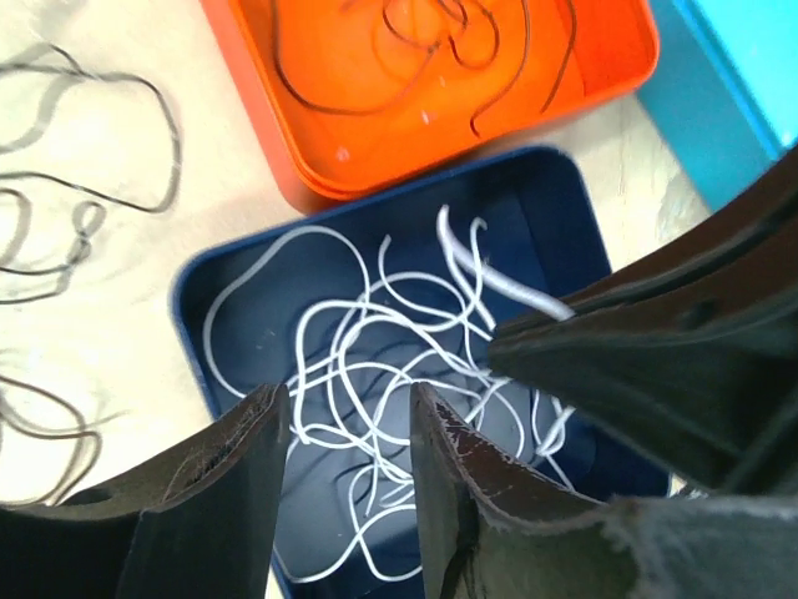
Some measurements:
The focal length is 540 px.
**Where the dark blue tray at <520, 190> is the reference, is the orange tray at <384, 84> right or left of it in the photo?**
left

**After a forward step of 38 cm, would the gripper's fingertips sit beyond the dark blue tray at <520, 190>? (yes/no)**
yes

**If someone slid the dark blue tray at <520, 190> over to the orange tray at <384, 84>, would it travel up or down in the frame?**
up

**Does 11 cm of forward motion undershoot the orange tray at <384, 84>, in terms of where the gripper's fingertips end up? (yes/no)**
yes

